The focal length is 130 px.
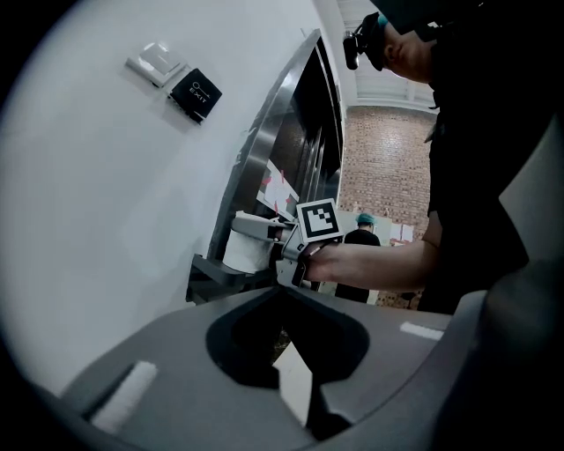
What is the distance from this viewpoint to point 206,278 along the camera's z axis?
0.205 m

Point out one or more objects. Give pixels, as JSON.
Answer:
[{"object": "roll", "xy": [247, 250]}]
